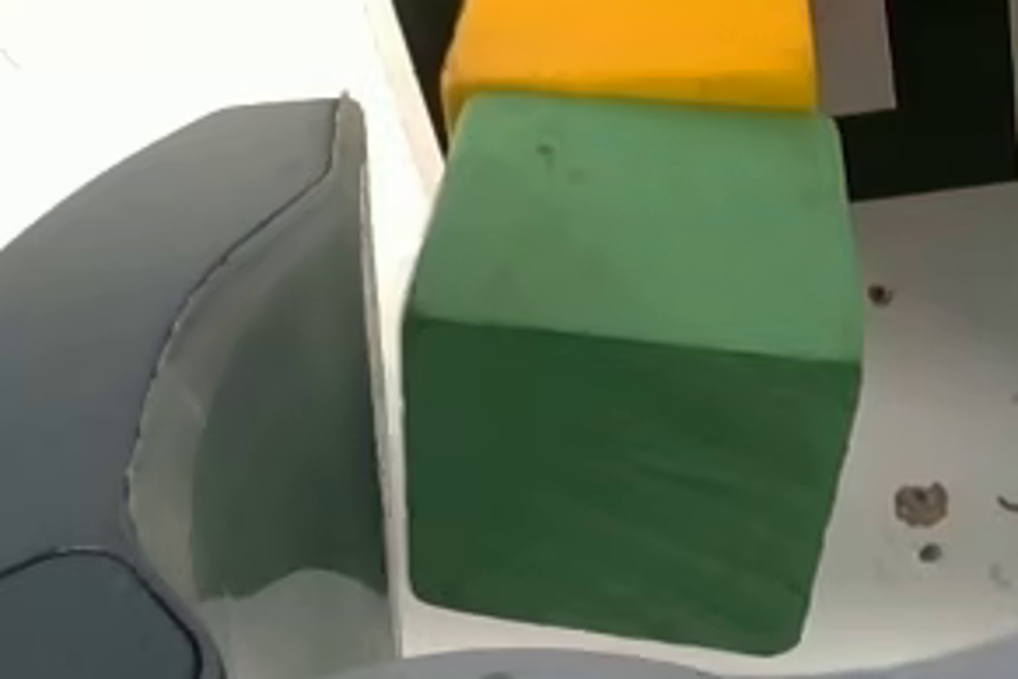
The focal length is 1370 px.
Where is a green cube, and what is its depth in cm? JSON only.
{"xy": [634, 323], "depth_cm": 11.7}
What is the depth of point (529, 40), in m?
0.158
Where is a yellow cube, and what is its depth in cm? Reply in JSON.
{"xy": [666, 12], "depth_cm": 15.8}
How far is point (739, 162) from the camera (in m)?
0.134
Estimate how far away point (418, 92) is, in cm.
24.8
